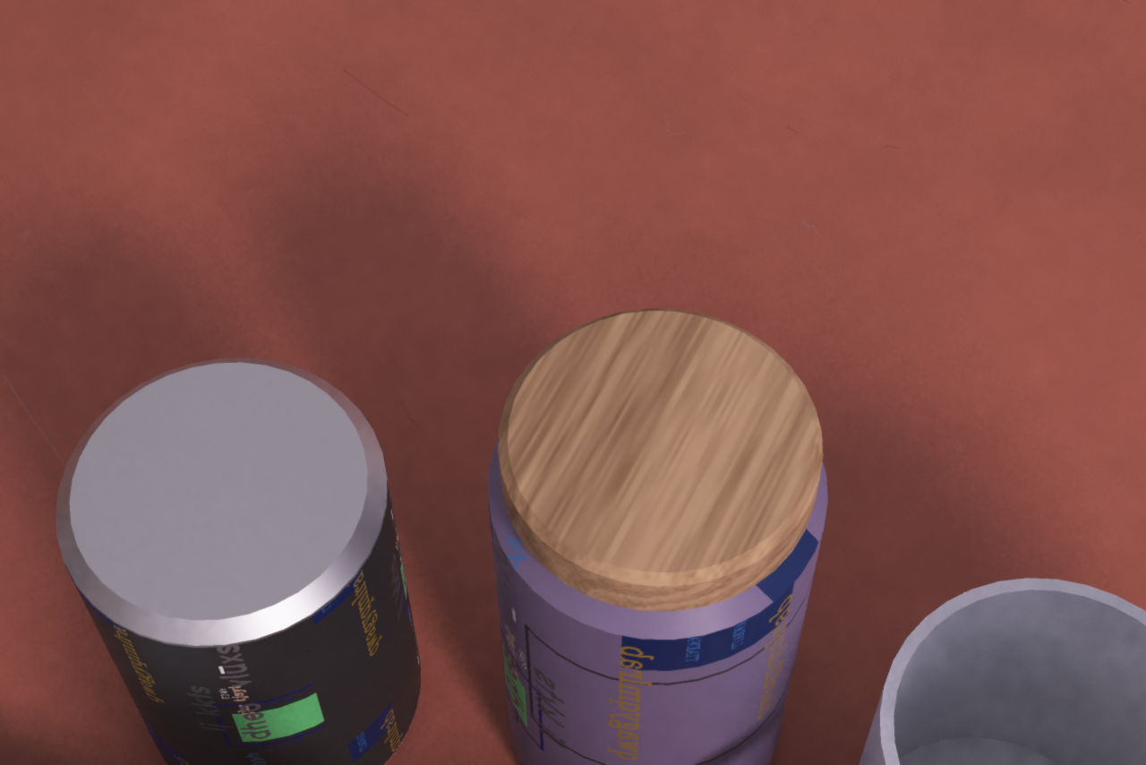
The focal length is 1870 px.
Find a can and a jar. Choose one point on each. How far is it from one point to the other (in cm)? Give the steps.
Can: pixel (245, 567), depth ≈ 40.5 cm
Jar: pixel (654, 542), depth ≈ 36.9 cm
Gap across the image ≈ 8.7 cm
Depth gap = 40.5 - 36.9 = 3.6 cm
Straight-line distance = sqrt(gap across the image^2 + depth gap^2) = sqrt(8.7^2 + 3.6^2) = 9.4 cm
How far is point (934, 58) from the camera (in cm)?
63.2
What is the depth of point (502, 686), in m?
0.51
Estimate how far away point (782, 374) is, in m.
0.39
